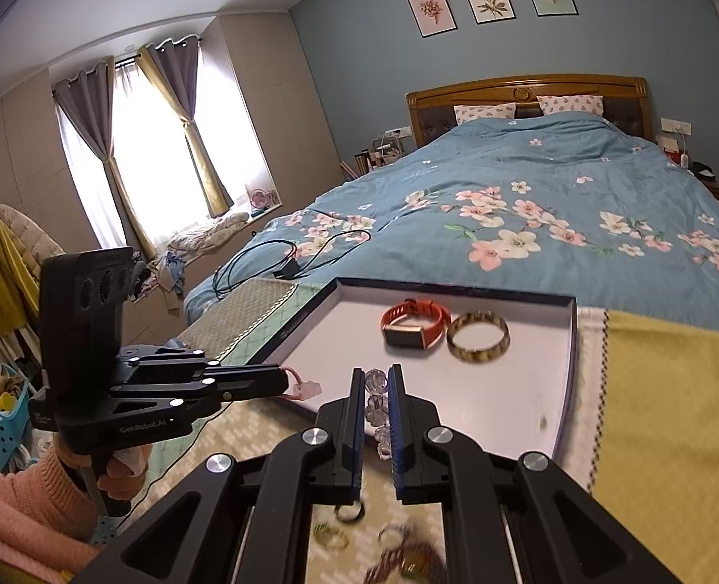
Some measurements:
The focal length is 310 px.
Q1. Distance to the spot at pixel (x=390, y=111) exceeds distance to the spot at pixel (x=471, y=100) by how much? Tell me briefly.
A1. Around 0.53 metres, I think.

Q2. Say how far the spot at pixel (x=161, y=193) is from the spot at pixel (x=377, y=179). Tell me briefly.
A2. The distance is about 1.87 metres.

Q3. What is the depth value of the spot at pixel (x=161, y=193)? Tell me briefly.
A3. 2.08 metres or so.

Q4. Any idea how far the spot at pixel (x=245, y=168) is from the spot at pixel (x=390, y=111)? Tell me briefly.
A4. Somewhere around 1.36 metres.

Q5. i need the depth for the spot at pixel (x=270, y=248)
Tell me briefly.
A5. It's about 0.99 metres away.

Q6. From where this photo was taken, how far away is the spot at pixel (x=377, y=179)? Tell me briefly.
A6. Its depth is about 1.35 metres.

